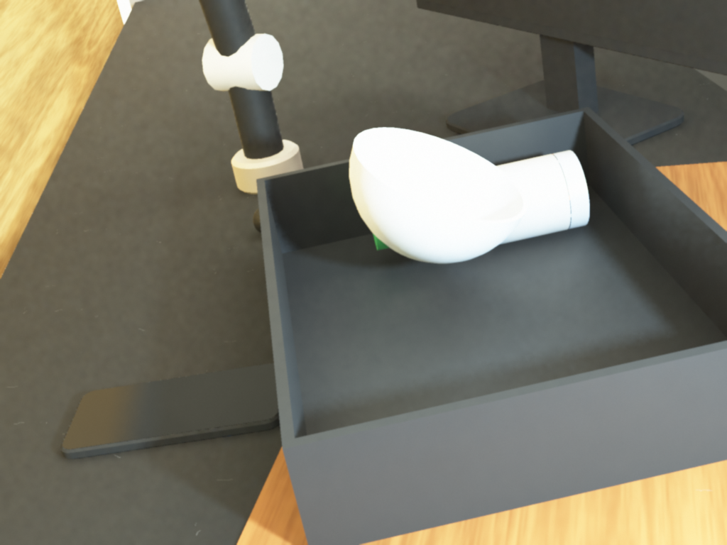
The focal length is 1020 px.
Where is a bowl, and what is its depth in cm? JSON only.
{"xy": [436, 186], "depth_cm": 82.0}
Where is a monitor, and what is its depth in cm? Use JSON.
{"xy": [574, 62], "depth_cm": 104.2}
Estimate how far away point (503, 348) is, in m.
0.72
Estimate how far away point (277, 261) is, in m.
0.79
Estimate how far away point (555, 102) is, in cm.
109.6
